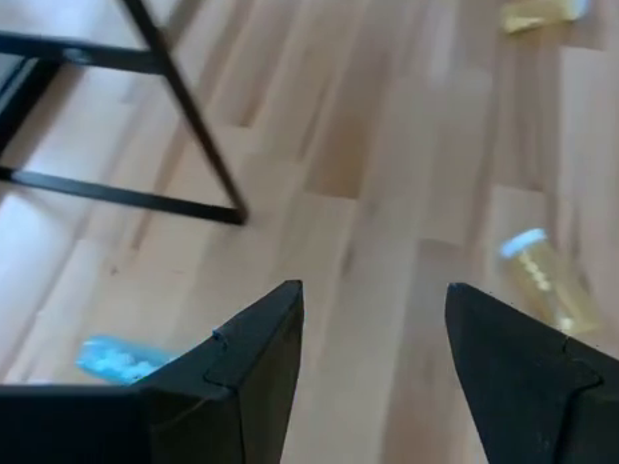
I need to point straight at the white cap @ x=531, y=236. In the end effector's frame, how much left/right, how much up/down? 9.8 centimeters to the right, 3.4 centimeters down
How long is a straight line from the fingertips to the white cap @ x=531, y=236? Around 17.1 centimeters
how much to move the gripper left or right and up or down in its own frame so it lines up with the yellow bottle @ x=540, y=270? 10.9 centimeters to the right, 5.8 centimeters down
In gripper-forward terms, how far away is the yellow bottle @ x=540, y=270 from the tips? Around 14.0 centimeters
